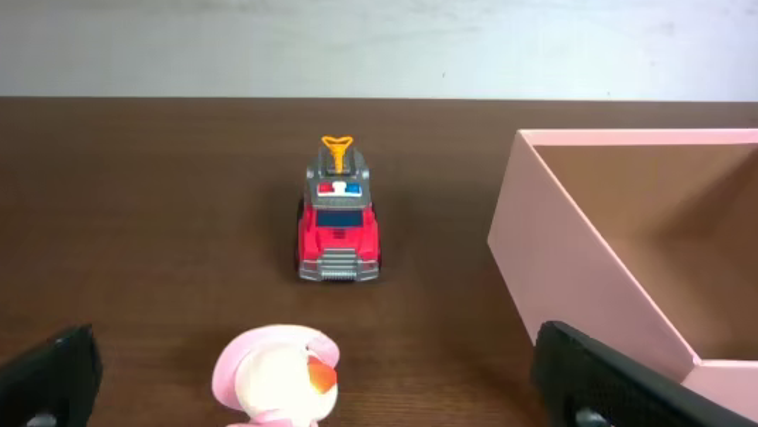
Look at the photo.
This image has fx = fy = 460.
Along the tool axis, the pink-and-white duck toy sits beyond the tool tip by 9.4 centimetres.
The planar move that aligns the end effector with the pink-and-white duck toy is 2.1 centimetres to the left and 11.4 centimetres down.
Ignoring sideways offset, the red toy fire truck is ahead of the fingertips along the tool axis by 20.3 centimetres.
